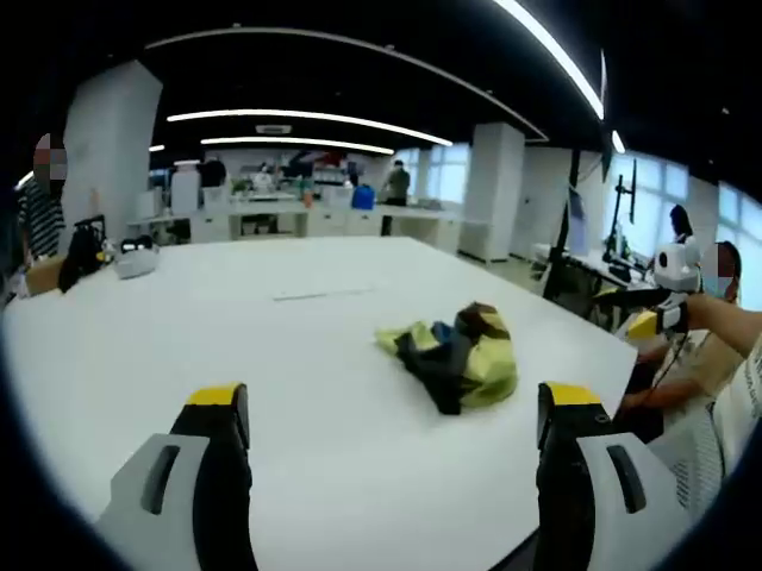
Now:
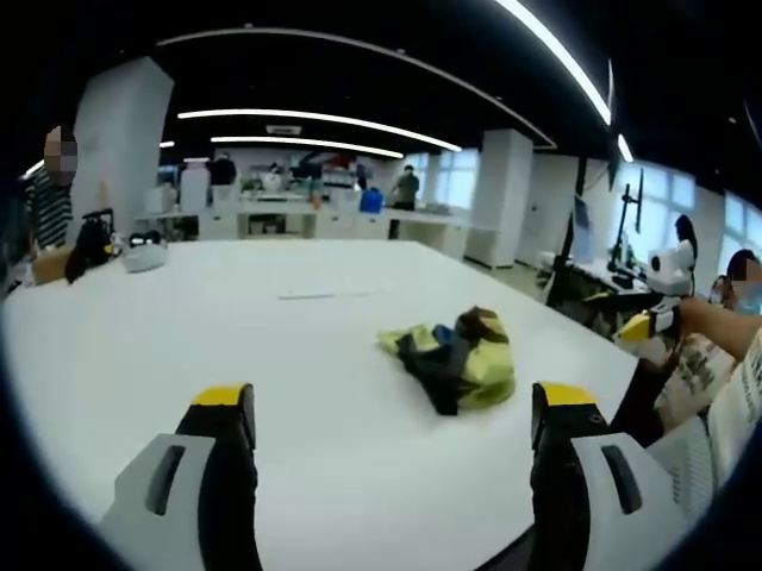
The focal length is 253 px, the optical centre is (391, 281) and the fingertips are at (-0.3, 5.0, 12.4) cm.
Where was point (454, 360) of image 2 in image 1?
[455, 358]
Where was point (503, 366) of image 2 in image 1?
[505, 363]
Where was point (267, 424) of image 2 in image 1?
[262, 424]
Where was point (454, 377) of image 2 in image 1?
[455, 376]
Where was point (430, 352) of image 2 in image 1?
[430, 351]
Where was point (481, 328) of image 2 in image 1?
[482, 325]
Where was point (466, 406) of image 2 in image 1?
[468, 404]
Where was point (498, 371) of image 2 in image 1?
[500, 368]
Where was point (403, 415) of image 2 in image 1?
[403, 415]
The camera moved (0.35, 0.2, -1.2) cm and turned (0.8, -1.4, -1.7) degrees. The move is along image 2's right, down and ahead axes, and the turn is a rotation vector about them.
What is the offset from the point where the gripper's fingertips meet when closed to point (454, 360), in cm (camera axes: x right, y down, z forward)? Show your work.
In image 1: (455, 358)
Lens distortion: small
With the camera's turn undone = (455, 358) rotated by (-0.8, 1.4, 1.7) degrees = (460, 364)
Parallax in x = 460 - 454 = 6 px, too small to triangulate
Depth by eye: about 30.4 cm
Right of the camera: about 8.1 cm
Down from the camera: about 10.1 cm
Offset = (right, down, depth) - fingertips = (8.1, 10.1, 30.4) - (-0.3, 5.0, 12.4) = (8.4, 5.1, 18.0) cm
Between the fingers? no
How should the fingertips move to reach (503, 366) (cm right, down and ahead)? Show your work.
In image 1: (505, 363)
Lens distortion: too large to triangulate
Depth by eye: about 29.9 cm
Right of the camera: about 14.9 cm
Down from the camera: about 11.4 cm
Offset = (right, down, depth) - fingertips = (14.9, 11.4, 29.9) - (-0.3, 5.0, 12.4) = (15.2, 6.4, 17.5) cm
Between the fingers? no
